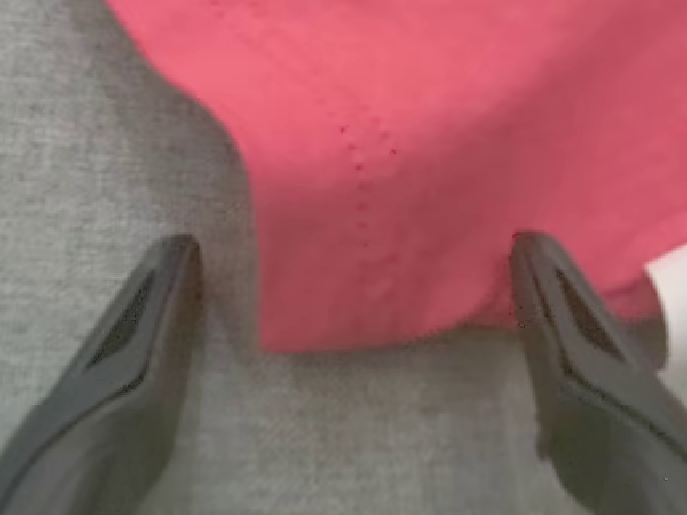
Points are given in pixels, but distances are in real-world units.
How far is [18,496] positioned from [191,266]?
38mm

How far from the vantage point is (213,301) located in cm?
10.6

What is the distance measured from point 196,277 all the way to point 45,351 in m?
0.020

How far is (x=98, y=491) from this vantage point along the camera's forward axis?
0.239 ft

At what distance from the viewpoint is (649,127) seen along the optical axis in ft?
0.375

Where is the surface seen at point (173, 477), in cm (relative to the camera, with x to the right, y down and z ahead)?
(-2.0, 2.5, 9.3)

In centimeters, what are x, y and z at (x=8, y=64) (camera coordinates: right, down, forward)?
(-5.2, -3.0, 11.9)

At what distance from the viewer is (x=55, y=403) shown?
7.8 centimetres

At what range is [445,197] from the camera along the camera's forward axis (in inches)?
3.99

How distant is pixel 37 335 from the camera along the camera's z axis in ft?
0.318

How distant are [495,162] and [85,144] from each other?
0.195ft

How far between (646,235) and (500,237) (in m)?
0.022

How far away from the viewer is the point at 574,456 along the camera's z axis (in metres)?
0.085

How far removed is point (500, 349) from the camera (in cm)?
11.5

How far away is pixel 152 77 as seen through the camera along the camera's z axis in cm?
12.5

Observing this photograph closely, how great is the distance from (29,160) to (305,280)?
0.045 m

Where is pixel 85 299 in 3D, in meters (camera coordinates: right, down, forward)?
(-0.033, 0.005, 0.101)
